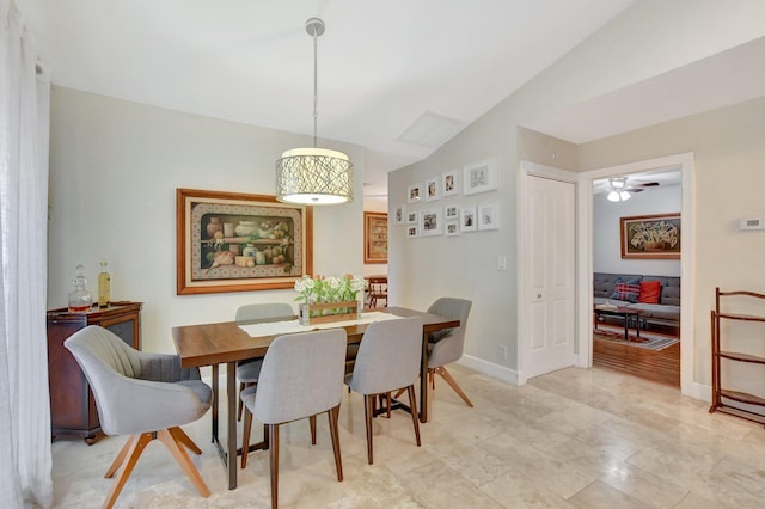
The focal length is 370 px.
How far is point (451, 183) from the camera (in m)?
4.29
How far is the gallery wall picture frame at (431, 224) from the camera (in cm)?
466.4
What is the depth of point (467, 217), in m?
4.05
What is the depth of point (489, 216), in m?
3.79
